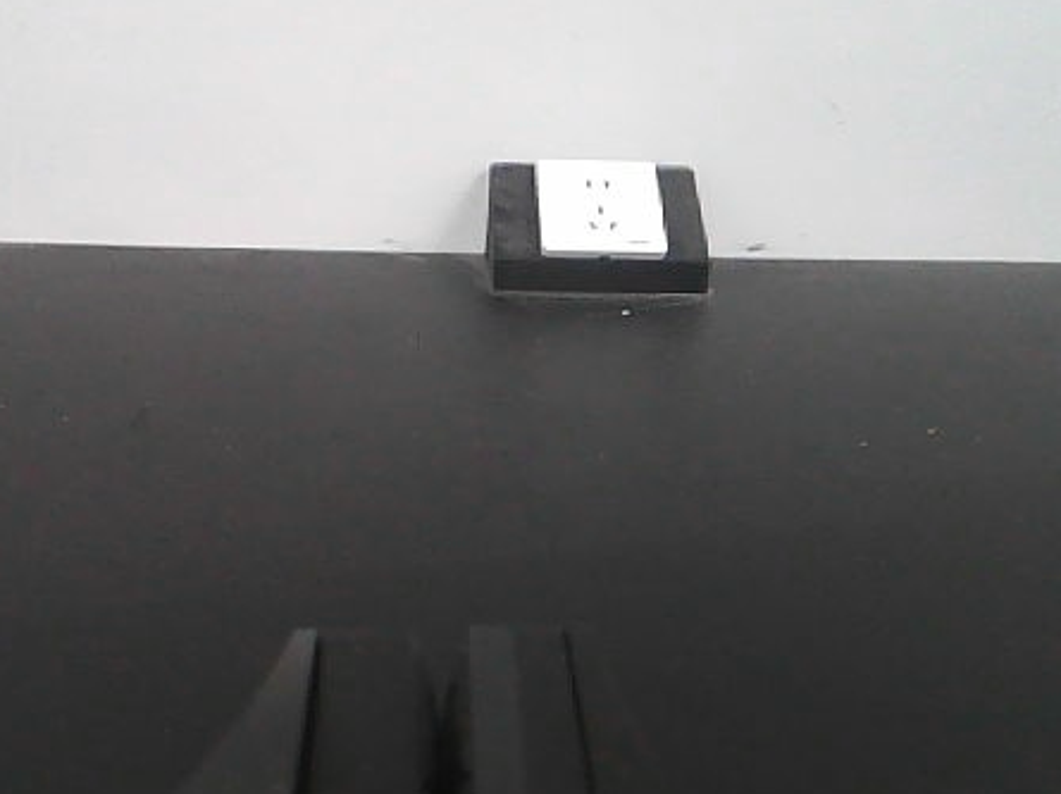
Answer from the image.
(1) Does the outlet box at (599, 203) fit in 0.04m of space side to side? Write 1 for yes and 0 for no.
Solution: 0
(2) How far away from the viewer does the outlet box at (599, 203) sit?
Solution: 806mm
